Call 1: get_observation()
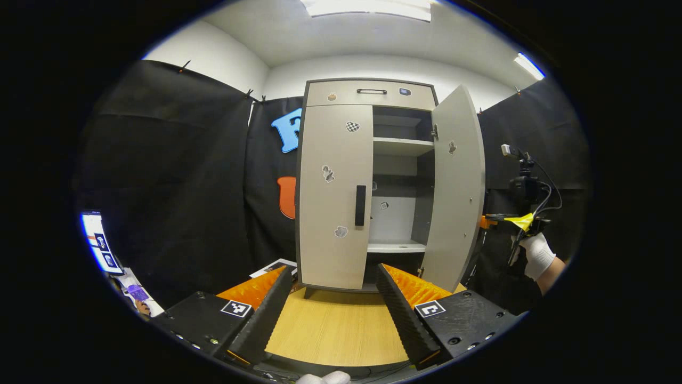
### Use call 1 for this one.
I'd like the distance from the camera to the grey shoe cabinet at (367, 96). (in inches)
about 21.0 in

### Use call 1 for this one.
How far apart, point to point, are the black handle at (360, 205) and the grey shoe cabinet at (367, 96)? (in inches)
about 18.0 in

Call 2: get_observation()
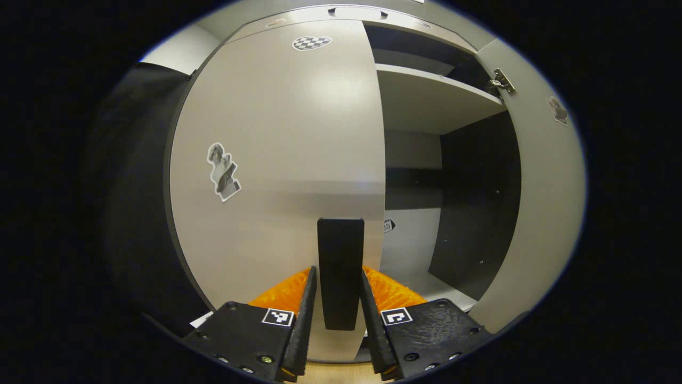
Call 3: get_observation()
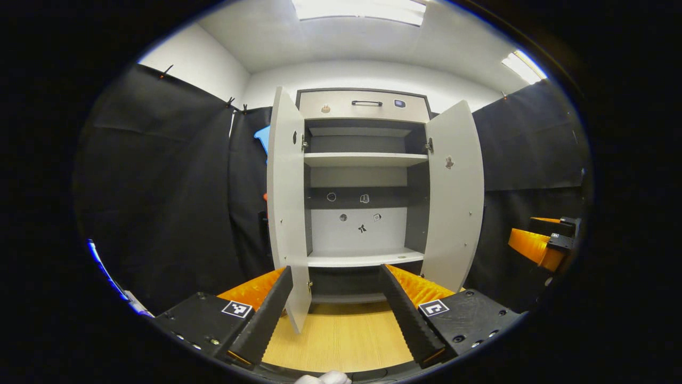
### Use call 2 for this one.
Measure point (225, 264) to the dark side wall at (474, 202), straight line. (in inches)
about 16.7 in

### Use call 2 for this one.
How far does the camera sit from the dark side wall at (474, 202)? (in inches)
about 10.4 in

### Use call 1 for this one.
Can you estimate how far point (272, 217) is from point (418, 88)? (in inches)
about 45.9 in

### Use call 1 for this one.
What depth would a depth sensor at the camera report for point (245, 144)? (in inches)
about 40.0 in

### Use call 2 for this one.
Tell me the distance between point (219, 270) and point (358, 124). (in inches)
about 9.2 in

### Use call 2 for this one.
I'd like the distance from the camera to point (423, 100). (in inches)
about 8.5 in

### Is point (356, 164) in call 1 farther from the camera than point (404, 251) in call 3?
no

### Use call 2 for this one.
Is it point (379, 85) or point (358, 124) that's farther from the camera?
point (379, 85)

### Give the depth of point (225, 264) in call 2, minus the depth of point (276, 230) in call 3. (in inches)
-6.6 in

